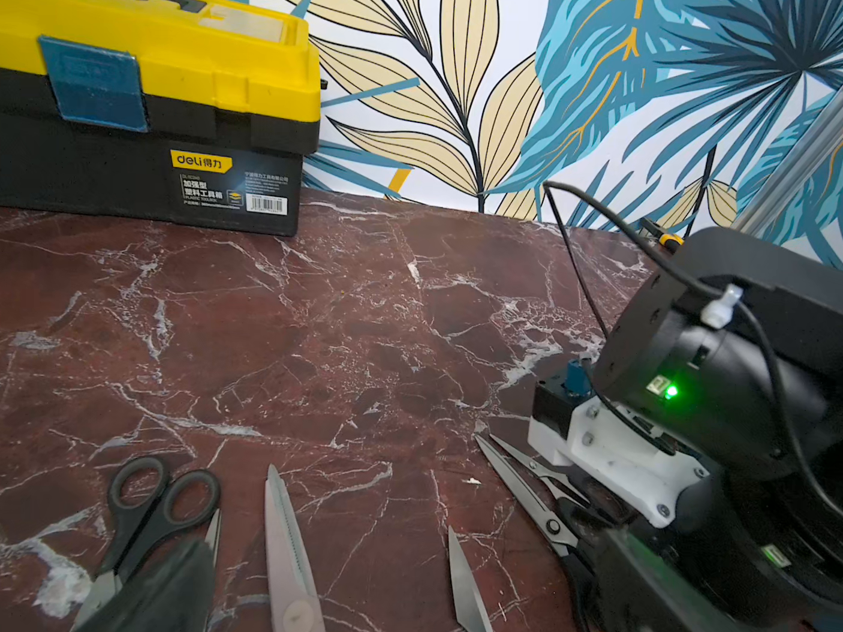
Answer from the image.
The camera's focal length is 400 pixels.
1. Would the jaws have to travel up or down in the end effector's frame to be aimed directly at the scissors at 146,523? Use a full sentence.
To aim directly at the scissors at 146,523, the end effector must shift, in its own frame, down.
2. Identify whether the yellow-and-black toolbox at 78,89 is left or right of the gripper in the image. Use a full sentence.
In the photo, the yellow-and-black toolbox at 78,89 is found to the left of the gripper.
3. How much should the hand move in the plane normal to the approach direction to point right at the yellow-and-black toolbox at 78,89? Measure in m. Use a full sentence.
The sideways and vertical offset from the gripper's axis to the yellow-and-black toolbox at 78,89 is 0.264 meters to the left and 0.097 meters up.
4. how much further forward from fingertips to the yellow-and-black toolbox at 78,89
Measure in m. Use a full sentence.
Along the tool axis, the yellow-and-black toolbox at 78,89 sits beyond the tool tip by 0.309 meters.
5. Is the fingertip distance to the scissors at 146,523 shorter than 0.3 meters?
yes
